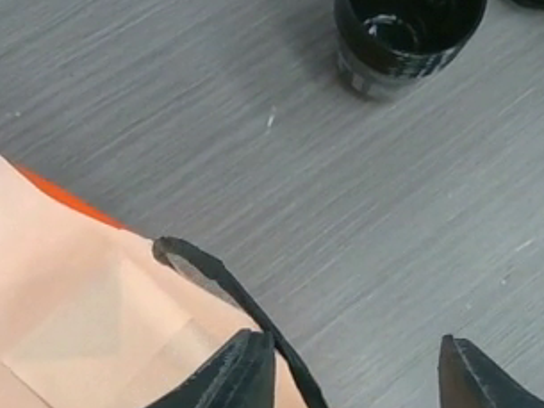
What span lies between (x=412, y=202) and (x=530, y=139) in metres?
0.110

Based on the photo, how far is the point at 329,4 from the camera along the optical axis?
1.803ft

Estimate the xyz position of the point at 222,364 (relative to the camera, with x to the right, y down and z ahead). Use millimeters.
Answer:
(-8, 27, 118)

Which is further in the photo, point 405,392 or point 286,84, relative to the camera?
point 286,84

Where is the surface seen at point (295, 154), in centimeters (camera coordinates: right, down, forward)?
(1.9, -3.6, 52.8)

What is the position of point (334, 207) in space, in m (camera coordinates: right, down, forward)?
(0.047, 0.003, 0.523)

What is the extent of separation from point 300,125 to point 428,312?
0.170 meters

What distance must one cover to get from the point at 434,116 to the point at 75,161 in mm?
266

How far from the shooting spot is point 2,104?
0.525 m

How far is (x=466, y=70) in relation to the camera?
0.546 m

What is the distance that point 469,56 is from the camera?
1.798 ft

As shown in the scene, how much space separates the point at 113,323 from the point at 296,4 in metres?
0.272

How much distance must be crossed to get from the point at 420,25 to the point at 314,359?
24.9 cm

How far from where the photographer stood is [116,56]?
1.755 feet

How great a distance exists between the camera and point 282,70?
53.9 cm

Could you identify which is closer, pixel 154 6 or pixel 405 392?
pixel 405 392

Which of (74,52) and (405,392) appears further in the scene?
(74,52)

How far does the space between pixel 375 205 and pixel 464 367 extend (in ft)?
1.363

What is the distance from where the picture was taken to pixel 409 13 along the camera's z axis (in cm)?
49.2

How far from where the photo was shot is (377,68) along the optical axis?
444 mm

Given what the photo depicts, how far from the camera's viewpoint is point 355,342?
0.506 m
